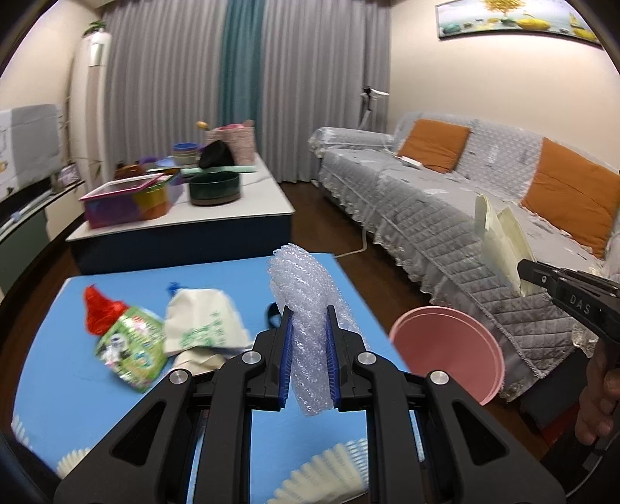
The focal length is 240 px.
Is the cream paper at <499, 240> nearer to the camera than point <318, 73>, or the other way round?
The cream paper at <499, 240>, it seems.
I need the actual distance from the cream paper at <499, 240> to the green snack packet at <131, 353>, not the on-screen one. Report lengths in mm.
Close to 439mm.
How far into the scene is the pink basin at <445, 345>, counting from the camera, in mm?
I'd say 461mm.
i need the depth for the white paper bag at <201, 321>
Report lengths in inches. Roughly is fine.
Maybe 11in.
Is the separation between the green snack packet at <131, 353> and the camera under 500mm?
yes
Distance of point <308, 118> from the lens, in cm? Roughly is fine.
Depth: 206cm.
